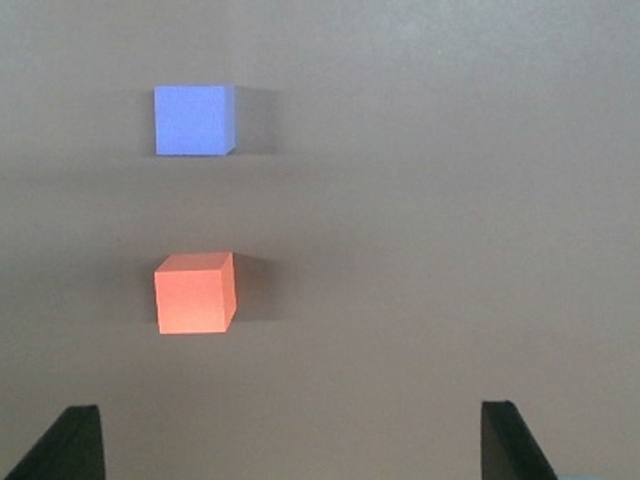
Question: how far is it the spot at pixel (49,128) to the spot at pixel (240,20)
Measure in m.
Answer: Around 0.214 metres.

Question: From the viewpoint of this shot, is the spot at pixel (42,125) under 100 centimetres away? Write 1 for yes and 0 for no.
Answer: 1

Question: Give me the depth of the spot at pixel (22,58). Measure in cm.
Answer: Its depth is about 60.1 centimetres.

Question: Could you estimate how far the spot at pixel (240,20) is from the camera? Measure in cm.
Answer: Depth: 58.4 centimetres.

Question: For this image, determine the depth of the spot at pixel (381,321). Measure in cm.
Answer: 65.9 centimetres or so.

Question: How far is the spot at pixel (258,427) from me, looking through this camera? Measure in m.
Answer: It's 0.696 metres away.

